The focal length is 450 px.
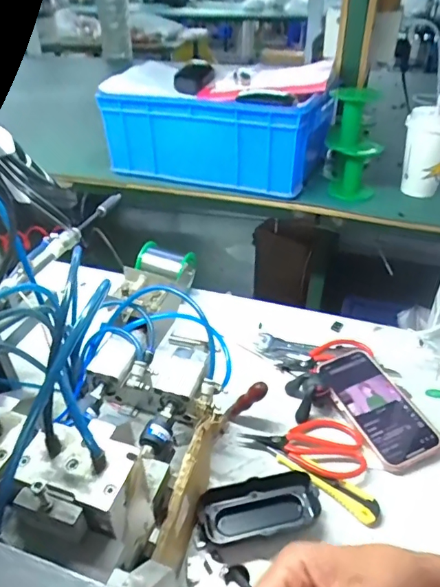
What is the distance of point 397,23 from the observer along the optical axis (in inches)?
33.51

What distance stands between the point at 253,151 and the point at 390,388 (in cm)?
36.3

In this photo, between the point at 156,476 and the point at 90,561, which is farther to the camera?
the point at 156,476

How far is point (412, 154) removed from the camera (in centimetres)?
64.5

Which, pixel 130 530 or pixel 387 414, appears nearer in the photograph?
pixel 130 530

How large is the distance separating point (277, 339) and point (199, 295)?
6.18 inches

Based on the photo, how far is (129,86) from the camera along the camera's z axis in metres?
0.718

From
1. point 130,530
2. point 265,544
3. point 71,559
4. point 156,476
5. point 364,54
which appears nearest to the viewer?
point 71,559

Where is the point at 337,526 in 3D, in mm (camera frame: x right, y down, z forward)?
(110, 218, 422)

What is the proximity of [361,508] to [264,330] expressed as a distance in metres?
0.278

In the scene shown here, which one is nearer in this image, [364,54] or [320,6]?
[364,54]

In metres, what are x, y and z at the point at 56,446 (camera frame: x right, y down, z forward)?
(-0.101, 0.095, 0.279)

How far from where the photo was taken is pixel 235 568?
0.398 m

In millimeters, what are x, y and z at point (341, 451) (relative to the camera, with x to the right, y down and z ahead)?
(129, 167, 476)

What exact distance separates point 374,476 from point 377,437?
4.3 cm

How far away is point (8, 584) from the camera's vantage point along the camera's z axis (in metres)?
0.202

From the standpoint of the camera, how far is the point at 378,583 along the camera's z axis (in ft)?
0.743

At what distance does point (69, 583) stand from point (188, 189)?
585 mm

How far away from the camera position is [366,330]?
64.5cm

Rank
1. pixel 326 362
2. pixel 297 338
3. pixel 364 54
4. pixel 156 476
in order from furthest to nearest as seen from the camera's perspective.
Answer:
pixel 364 54 → pixel 297 338 → pixel 326 362 → pixel 156 476

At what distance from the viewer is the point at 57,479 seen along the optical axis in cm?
26.6

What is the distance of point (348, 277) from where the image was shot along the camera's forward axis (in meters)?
1.561

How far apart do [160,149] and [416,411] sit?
513 millimetres
